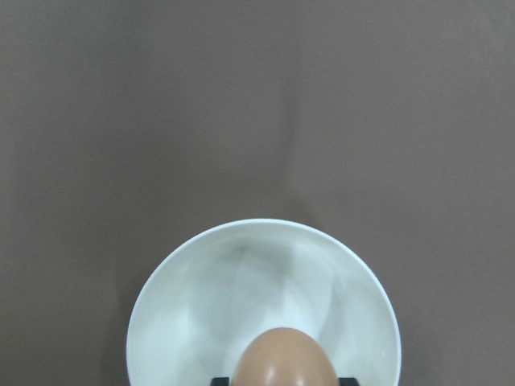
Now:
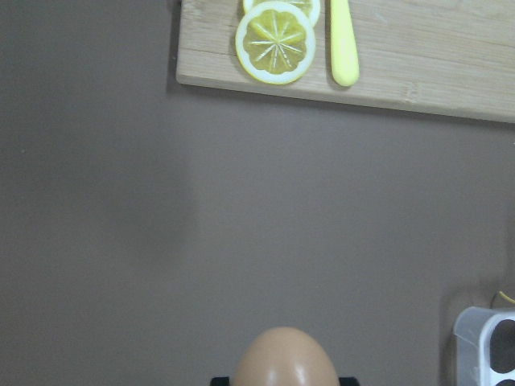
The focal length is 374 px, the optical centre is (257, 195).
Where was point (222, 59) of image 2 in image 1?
out of view
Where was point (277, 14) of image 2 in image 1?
out of view
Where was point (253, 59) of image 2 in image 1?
out of view
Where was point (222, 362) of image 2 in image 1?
out of view
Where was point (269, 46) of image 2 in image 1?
out of view
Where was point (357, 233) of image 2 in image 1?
out of view
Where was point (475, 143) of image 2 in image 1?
out of view
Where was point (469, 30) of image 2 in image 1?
out of view
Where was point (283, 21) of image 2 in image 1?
out of view
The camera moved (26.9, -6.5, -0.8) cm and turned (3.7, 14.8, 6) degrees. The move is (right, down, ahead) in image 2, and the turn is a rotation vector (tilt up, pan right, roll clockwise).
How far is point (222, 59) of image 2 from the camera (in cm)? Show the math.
In image 1: out of view, so can't triangulate
Depth by eye ≈ 27.3 cm
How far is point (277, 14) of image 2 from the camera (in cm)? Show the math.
In image 1: out of view, so can't triangulate
Depth by eye ≈ 27.0 cm
